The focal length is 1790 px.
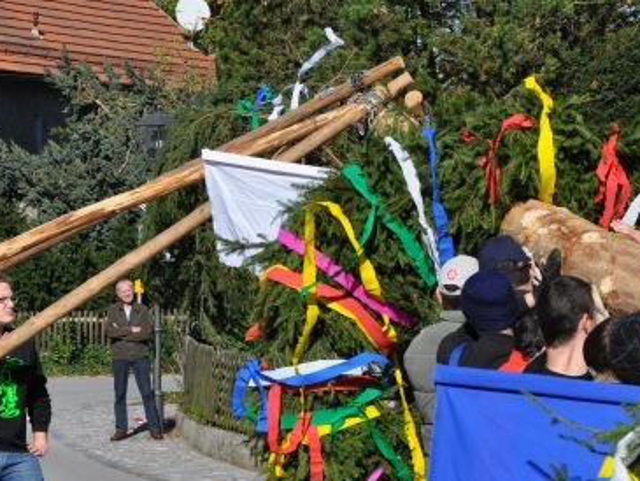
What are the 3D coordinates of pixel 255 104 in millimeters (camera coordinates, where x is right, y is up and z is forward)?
(-401, 842, 11117)

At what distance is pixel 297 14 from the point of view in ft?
97.4

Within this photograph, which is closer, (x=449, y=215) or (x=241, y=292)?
(x=449, y=215)

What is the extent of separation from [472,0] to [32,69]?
416 inches

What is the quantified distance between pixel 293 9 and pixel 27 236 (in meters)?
22.2

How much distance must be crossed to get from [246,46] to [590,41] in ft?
24.1

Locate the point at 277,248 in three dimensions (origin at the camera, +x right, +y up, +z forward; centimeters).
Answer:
(-16, -3, 673)

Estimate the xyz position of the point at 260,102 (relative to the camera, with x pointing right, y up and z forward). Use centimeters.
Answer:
(-37, 85, 1111)

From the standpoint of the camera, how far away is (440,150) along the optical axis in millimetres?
6754

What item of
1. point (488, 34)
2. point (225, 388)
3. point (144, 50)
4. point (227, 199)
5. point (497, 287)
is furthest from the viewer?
point (144, 50)

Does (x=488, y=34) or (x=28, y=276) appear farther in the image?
(x=28, y=276)

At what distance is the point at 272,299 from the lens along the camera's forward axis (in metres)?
6.67

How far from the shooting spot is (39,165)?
31.9 meters

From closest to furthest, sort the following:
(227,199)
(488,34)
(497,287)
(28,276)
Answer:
(497,287), (227,199), (488,34), (28,276)

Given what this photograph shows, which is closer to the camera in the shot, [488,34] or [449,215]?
[449,215]

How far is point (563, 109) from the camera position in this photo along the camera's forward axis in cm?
685

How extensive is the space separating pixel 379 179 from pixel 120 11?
32.7m

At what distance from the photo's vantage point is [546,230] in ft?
21.0

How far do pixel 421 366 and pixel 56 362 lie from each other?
24.4 meters

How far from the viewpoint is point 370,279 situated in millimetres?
6492

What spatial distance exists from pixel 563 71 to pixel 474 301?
20109mm

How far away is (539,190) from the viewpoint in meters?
6.63

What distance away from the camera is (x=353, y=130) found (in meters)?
8.18
